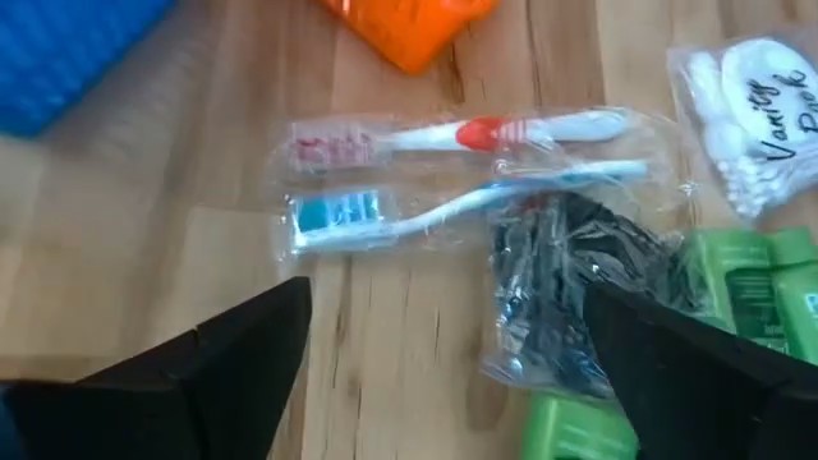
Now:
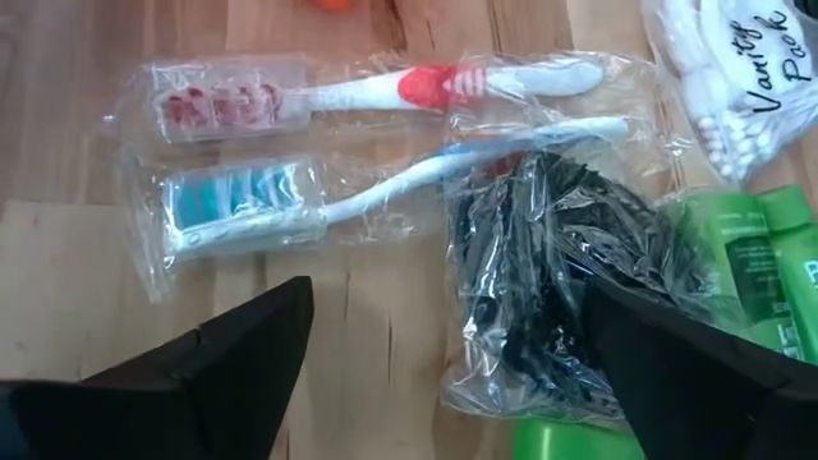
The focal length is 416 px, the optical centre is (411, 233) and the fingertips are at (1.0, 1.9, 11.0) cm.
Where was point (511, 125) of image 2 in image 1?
[545, 166]
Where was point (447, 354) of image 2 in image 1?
[483, 338]
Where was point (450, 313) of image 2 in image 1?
[487, 308]
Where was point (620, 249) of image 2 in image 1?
[623, 272]
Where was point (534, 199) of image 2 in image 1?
[555, 229]
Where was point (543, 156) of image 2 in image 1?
[565, 196]
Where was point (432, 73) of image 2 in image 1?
[483, 124]
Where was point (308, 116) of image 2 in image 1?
[390, 156]
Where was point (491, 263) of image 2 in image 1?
[519, 274]
